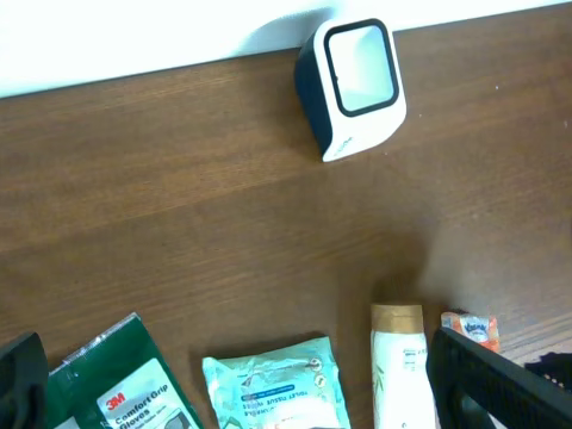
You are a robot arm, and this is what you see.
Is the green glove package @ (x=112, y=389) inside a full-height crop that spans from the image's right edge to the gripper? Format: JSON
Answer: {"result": "no"}
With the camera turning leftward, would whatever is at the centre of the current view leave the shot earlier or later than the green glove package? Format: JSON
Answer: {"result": "earlier"}
